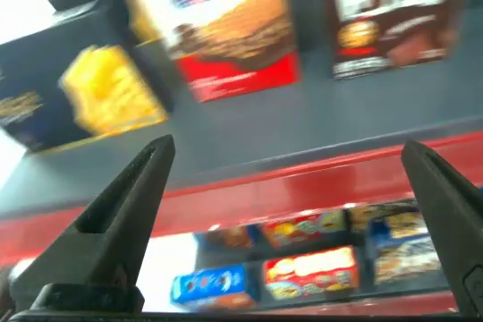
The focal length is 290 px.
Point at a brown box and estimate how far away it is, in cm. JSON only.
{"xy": [391, 34], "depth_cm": 21.9}
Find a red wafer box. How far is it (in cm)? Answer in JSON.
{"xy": [313, 273], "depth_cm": 49.8}
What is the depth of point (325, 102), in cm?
24.2
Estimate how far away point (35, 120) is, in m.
0.268
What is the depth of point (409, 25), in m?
0.213
